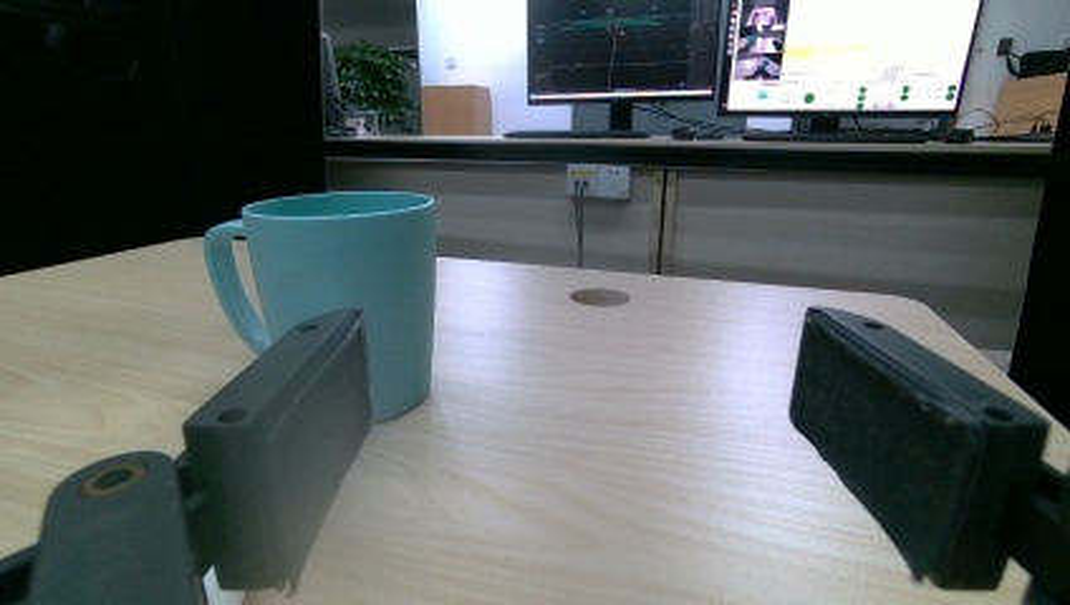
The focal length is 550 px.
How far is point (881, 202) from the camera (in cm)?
129.3
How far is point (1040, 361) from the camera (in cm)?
93.4
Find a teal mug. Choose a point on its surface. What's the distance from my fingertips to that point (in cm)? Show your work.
Where the fingertips would meet: pixel (577, 344), depth ≈ 11.2 cm
Teal mug: pixel (339, 245), depth ≈ 22.2 cm
Ahead = object depth − fingertip depth = 22.2 − 11.2 = 11.0 cm
Right of the fingertips ≈ -8.8 cm
Down from the fingertips ≈ -3.2 cm
Total distance = √(ahead² + right² + down²) = √(11.0² + (-8.8)² + (-3.2)²) = 14.4 cm
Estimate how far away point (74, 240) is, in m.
1.056
